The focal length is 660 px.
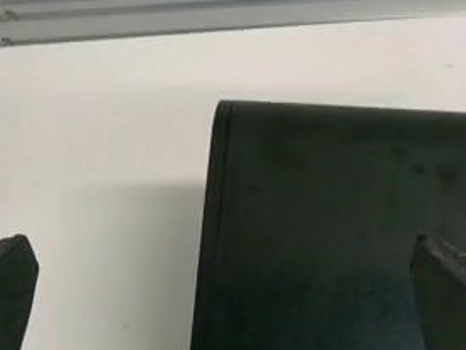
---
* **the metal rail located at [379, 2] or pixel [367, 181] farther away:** the metal rail located at [379, 2]
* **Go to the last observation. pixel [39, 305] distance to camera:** 50.0cm
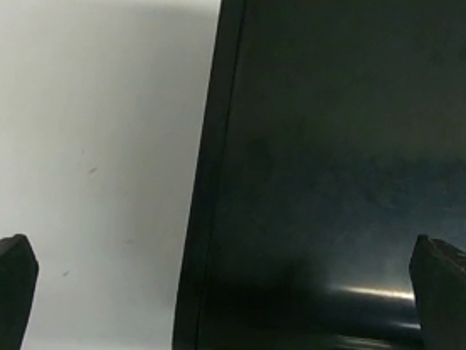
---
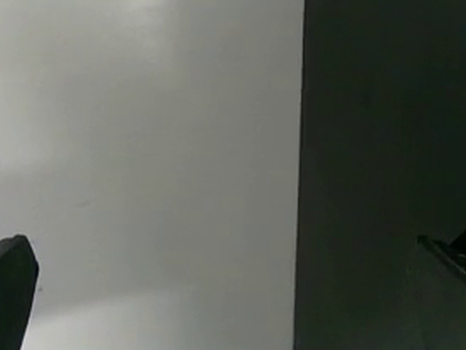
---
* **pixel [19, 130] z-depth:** 18.7cm
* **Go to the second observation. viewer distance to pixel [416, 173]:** 22.4cm
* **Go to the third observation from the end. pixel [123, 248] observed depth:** 51.2cm
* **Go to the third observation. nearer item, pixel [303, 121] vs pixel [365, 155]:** pixel [365, 155]
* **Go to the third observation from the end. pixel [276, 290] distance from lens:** 30.9cm
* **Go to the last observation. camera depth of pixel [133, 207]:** 20.7cm
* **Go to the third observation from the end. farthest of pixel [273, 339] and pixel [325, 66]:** pixel [325, 66]
